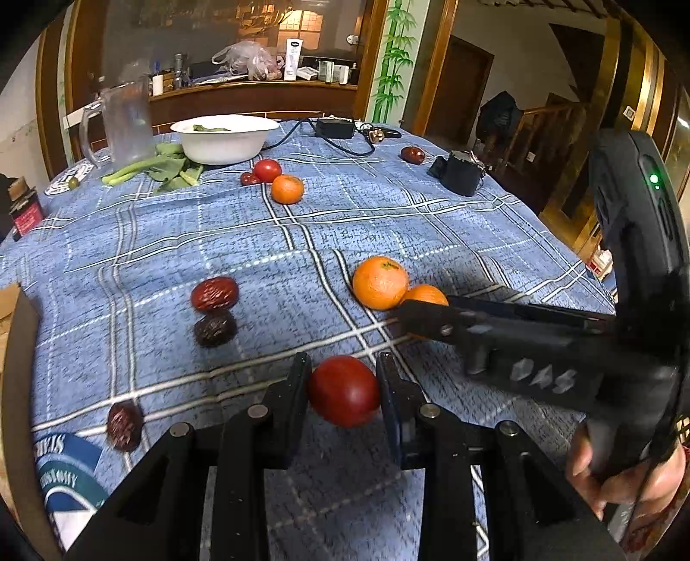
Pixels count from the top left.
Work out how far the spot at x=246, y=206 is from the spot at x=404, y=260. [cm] 15.7
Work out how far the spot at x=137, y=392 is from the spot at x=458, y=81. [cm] 500.0
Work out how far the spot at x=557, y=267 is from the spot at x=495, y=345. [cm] 30.2
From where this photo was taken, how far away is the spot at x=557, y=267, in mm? 260
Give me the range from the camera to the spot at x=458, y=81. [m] 3.050
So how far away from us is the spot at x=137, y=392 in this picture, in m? 0.107
